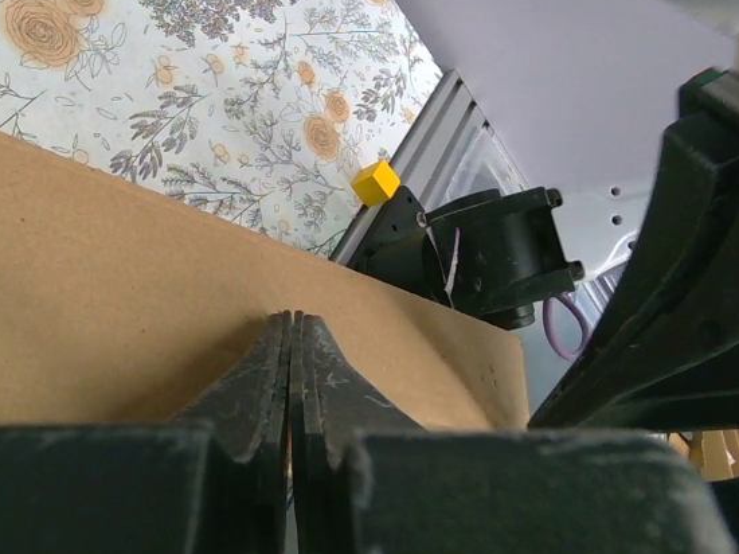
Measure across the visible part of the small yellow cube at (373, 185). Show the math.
Physical span ~ 3.8 cm
Edges: (356, 194), (397, 174)
Span in the image = sqrt((397 - 356)**2 + (194 - 174)**2) = 46 px
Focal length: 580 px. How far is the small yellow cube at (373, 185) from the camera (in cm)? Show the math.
Depth = focal length * physical span / span in the image = 580 * 3.8 / 46 = 47.9 cm
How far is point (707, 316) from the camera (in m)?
0.150
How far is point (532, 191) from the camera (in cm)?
35.3
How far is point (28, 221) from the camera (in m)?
0.117
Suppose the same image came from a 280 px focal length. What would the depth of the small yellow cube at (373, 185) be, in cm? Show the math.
Depth = focal length * physical span / span in the image = 280 * 3.8 / 46 = 23.1 cm
